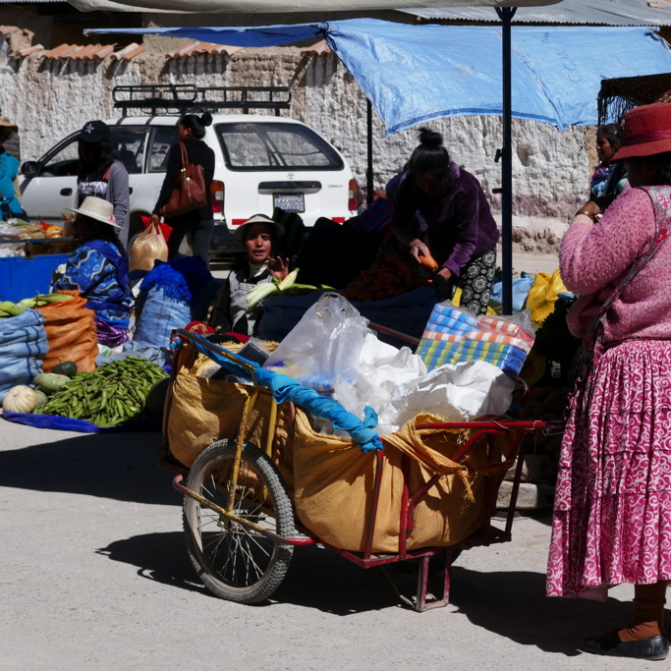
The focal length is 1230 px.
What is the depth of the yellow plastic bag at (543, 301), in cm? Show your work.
Edges: (560, 271), (530, 316)
True size ≈ 35.4 cm
Apparent size = √((560 − 530)² + (316 − 271)²) = 54 px
Distance = focal length × true size / apparent size = 1230 × 35.4 / 54 = 806.3 cm
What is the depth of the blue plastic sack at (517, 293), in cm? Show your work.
Edges: (491, 293), (528, 293)
True size ≈ 26.0 cm
Apparent size = 528 − 491 = 37 px
Distance = focal length × true size / apparent size = 1230 × 26.0 / 37 = 864.3 cm
